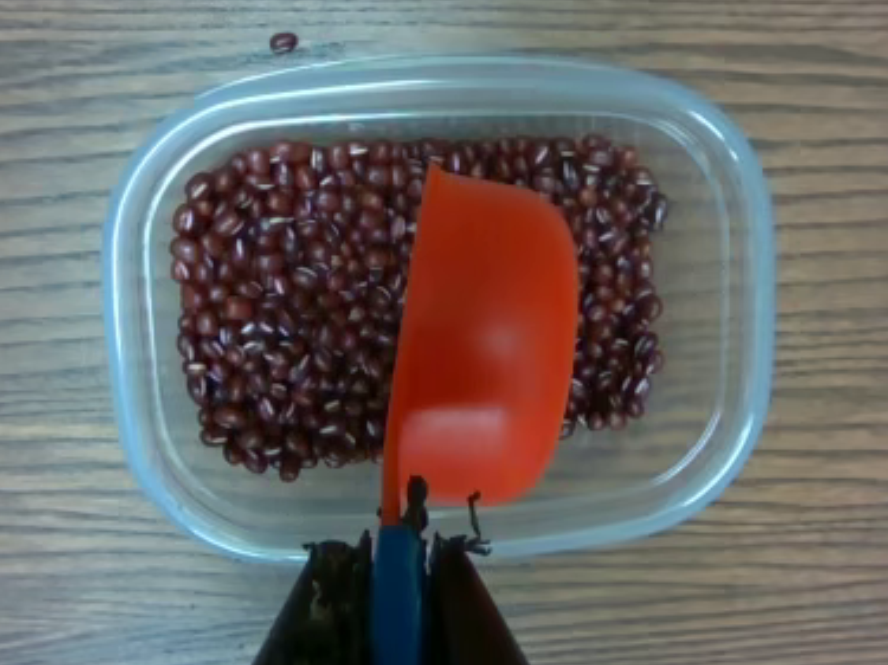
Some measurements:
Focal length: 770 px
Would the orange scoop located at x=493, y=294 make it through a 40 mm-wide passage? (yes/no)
yes
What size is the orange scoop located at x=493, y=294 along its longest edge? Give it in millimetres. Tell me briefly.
Around 54 mm, longest side.
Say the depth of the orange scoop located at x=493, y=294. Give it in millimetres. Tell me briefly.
About 124 mm.
